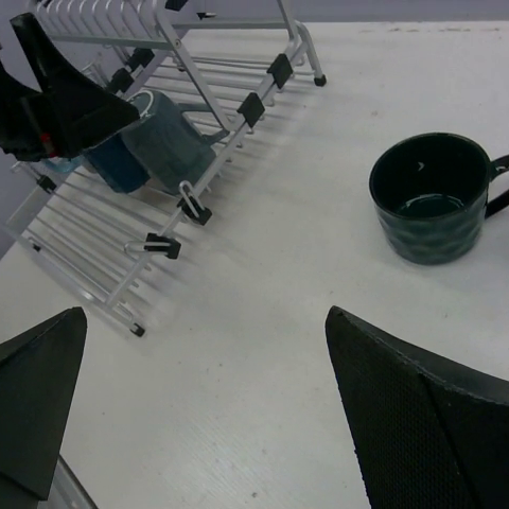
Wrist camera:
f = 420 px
(1) How much reach is still needed along the approach axis to get level with the dark green mug?
Solution: About 8.8 inches, forward only.
(2) Do you need to move left to be aligned with the dark green mug? Reply YES or NO.
Solution: NO
